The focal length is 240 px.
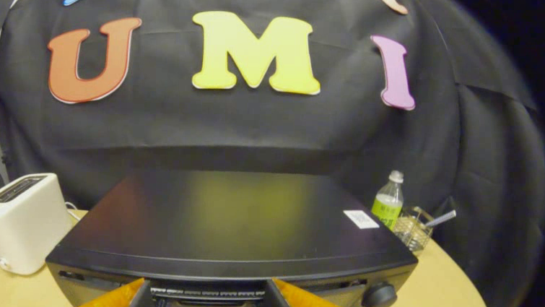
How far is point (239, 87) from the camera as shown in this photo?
595 mm

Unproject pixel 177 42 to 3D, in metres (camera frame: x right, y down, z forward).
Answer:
(-0.228, -0.368, 0.552)

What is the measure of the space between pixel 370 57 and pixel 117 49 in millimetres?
761

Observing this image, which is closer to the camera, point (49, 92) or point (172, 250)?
point (172, 250)

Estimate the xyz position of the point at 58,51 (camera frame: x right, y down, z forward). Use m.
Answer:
(-0.599, -0.430, 0.444)

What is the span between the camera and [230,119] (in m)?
0.591

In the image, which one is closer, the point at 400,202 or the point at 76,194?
the point at 400,202

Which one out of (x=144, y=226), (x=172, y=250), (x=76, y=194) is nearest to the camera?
(x=172, y=250)

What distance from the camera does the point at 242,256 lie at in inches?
6.02

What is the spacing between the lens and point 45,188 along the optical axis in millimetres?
291

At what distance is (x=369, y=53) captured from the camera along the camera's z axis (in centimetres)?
68.0

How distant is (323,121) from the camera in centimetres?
65.1

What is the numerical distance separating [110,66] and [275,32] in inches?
18.69

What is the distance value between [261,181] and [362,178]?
0.506m

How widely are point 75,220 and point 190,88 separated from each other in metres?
0.487

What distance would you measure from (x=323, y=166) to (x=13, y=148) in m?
1.016

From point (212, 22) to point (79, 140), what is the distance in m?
0.545

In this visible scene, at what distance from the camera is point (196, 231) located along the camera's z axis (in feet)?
0.577

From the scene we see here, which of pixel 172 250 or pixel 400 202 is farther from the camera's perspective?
pixel 400 202

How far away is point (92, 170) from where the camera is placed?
51.2cm

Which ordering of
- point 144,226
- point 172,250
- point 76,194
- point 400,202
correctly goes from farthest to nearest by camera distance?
1. point 76,194
2. point 400,202
3. point 144,226
4. point 172,250

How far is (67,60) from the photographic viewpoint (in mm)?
458

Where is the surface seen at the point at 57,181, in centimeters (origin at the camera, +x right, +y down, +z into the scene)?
(-43.6, 4.3, 33.7)
